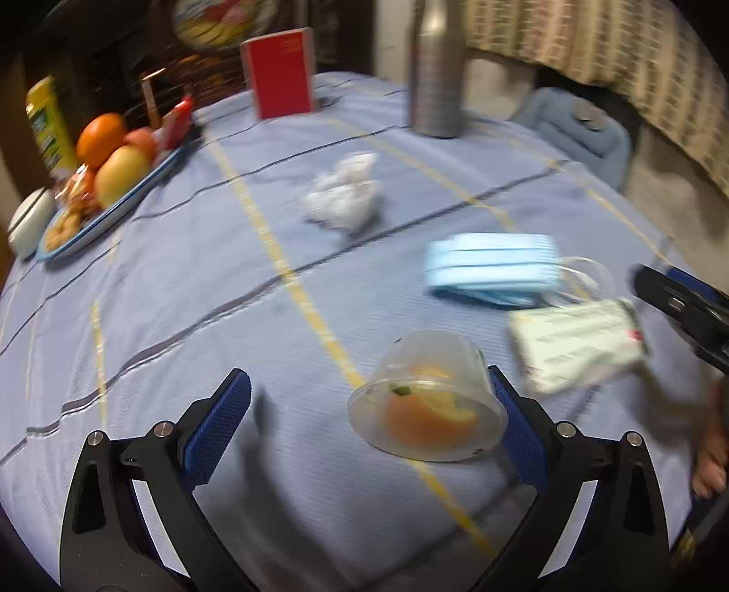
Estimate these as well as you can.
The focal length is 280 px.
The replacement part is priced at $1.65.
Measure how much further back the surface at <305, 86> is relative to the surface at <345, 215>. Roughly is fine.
158 mm

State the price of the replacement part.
$1.65

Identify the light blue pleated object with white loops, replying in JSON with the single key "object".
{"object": "face mask"}

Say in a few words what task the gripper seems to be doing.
grasping an upside-down plastic cup

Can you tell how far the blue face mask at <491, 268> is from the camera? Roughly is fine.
136 mm

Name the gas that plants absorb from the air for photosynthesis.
carbon dioxide

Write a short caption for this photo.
Gripper at work over a cluttered table

